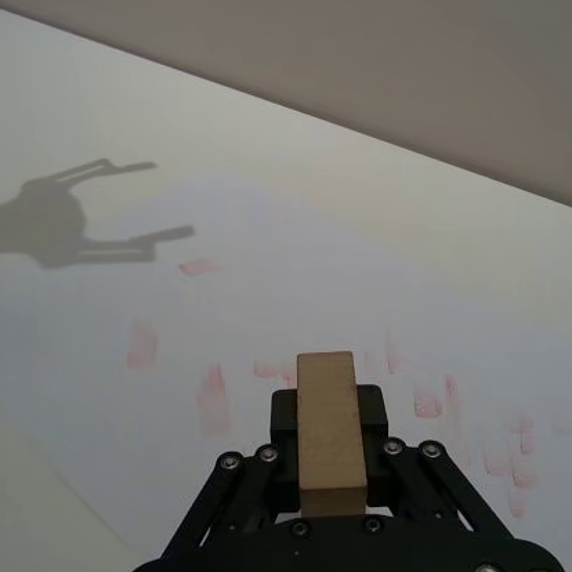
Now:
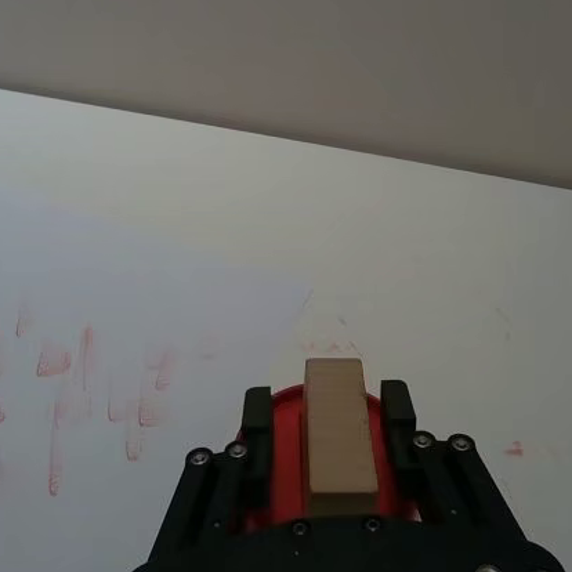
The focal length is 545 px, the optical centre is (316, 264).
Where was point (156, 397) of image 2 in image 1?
[524, 461]
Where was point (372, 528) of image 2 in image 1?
on the gripper
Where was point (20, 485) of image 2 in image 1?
hidden
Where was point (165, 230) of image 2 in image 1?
[504, 297]
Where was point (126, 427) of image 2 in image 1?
[502, 483]
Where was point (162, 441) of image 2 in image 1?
[536, 506]
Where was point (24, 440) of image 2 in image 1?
hidden
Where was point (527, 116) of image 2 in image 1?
out of view
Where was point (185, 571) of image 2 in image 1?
on the gripper
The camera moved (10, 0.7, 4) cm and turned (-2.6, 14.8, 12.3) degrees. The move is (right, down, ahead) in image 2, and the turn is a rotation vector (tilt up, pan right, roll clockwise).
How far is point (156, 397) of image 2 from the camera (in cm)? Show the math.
Same point in image 1: (524, 461)
Lens distortion: small
Without the rotation = (524, 461) rotated by (2.6, -14.8, -12.3) degrees = (404, 391)
Parallax in x = 404 − 156 = 248 px
Pixels from centre = 404 − 316 = 88 px
Depth = (focal length × move right − pixels from centre × move ahead) / parallax = (545 × 10 − 88 × 4) / 248 = (5450 − 352) / 248 = 5098 / 248 = 20.6 cm
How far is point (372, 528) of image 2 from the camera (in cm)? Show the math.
Same point in image 1: it moves with the camera, so can't triangulate
Depth ≈ 11.1 cm
